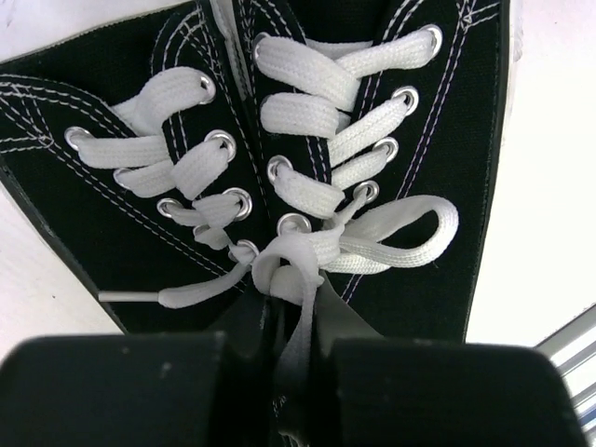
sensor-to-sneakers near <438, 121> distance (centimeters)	12
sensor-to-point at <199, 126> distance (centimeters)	11
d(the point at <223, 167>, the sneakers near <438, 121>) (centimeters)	7
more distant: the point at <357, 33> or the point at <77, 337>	point at <357, 33>
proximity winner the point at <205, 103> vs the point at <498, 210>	point at <205, 103>
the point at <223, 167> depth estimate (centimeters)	11
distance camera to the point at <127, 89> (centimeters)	11
